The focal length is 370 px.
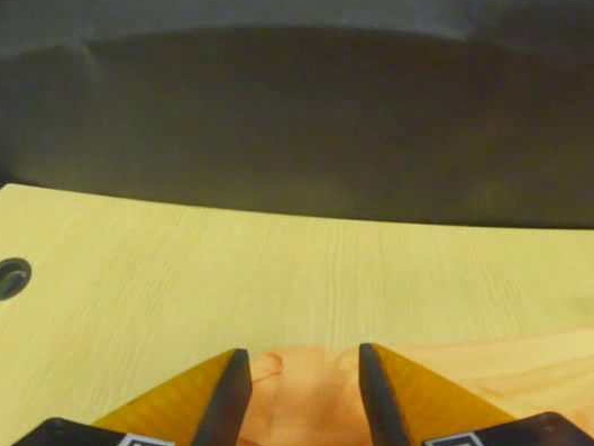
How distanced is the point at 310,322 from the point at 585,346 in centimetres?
23.5

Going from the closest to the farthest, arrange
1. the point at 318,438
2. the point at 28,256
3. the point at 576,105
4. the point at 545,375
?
the point at 318,438 < the point at 545,375 < the point at 576,105 < the point at 28,256

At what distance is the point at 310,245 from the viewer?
32.8 centimetres

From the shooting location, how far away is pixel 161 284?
0.913ft

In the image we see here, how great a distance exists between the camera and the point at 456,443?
71mm

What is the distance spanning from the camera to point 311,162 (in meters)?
0.31

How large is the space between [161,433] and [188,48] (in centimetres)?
28.8

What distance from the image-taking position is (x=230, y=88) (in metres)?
0.27

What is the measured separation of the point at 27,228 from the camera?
1.032ft

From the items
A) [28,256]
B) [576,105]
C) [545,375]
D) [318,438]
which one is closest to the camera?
[318,438]

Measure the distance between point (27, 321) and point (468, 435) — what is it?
1.003 ft

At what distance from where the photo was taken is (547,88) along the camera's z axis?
0.744ft

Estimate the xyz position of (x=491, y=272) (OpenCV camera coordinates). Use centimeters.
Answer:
(18.0, 5.6, 29.8)

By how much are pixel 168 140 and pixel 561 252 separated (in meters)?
0.42

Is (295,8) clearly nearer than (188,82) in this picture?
Yes

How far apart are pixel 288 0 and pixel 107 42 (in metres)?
0.17

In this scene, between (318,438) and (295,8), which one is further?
(295,8)

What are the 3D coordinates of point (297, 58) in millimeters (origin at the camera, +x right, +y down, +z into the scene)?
(-1, -141, 247)

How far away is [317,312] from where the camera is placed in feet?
0.87

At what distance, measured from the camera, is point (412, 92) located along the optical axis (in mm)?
252

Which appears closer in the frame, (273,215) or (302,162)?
(302,162)

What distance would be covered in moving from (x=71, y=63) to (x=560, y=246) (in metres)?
0.55

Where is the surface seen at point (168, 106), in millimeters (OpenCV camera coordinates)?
(-114, -114, 286)
